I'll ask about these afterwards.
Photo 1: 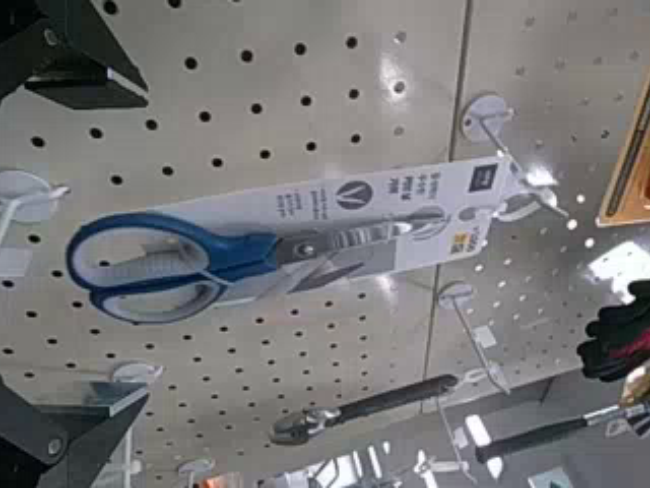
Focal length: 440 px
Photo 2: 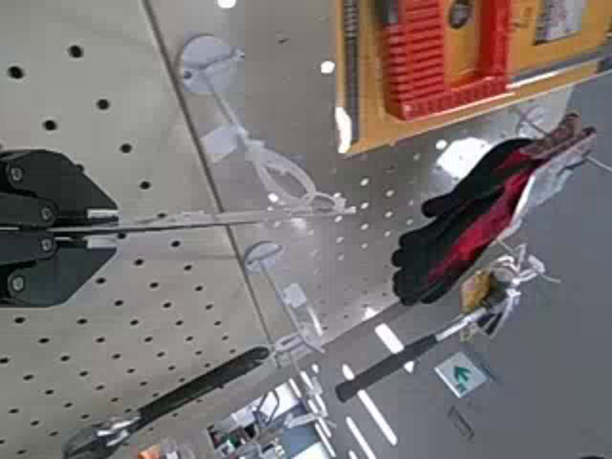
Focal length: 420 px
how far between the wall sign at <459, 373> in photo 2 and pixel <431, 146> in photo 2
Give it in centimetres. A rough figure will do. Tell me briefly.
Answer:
Somewhere around 267cm.
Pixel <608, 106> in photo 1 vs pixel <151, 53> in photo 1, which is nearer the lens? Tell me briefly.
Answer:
pixel <151, 53> in photo 1
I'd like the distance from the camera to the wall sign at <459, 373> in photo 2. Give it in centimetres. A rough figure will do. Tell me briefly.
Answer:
Estimated at 270cm.
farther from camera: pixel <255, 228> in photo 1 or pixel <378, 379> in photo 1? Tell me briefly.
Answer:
Pixel <378, 379> in photo 1 is the more distant one.
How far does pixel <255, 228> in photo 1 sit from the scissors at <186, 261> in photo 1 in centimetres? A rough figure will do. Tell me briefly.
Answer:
Straight line: 3cm.
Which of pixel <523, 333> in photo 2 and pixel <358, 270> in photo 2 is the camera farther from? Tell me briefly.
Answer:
I think pixel <523, 333> in photo 2.
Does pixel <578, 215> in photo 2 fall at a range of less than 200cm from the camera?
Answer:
yes
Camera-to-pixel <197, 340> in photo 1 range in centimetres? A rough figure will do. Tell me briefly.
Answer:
I'd say 36cm.
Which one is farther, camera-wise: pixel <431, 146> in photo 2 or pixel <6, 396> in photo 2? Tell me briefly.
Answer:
The farther one is pixel <431, 146> in photo 2.
